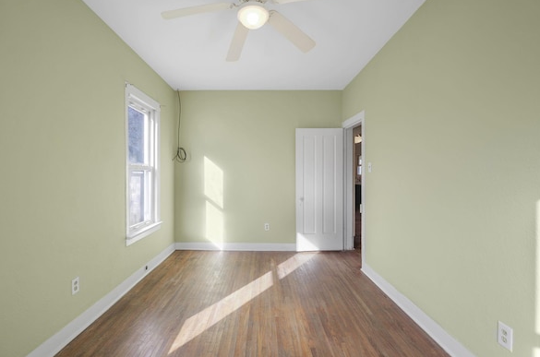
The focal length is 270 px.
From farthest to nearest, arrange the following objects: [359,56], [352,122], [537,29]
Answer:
[352,122] > [359,56] > [537,29]

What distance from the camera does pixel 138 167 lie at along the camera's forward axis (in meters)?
3.28

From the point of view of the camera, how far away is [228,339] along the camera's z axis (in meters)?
2.04

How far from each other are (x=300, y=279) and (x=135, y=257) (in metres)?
1.93

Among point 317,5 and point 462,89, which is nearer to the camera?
point 462,89

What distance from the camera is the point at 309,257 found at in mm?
4067

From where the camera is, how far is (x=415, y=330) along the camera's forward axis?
2194 mm

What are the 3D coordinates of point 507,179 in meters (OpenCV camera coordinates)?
(1.30, 0.00, 1.51)

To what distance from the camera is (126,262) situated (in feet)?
9.41

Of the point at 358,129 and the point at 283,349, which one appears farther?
the point at 358,129

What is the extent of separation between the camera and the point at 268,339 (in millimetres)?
2056

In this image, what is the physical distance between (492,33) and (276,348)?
243 cm

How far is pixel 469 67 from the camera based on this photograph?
5.68 ft

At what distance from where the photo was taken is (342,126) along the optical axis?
173 inches

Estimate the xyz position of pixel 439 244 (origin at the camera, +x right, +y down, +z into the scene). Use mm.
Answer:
(1268, 496, 2044)

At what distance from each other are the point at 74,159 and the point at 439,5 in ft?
9.83

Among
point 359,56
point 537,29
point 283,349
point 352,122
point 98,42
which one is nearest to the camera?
point 537,29

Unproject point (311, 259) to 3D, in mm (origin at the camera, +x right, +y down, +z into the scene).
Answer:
(606, 1194, 3978)

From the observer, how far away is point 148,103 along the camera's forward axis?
3.38m

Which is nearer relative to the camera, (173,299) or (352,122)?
(173,299)

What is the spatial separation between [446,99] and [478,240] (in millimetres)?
986

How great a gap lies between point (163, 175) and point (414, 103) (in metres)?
3.30

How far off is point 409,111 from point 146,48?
2.79 meters
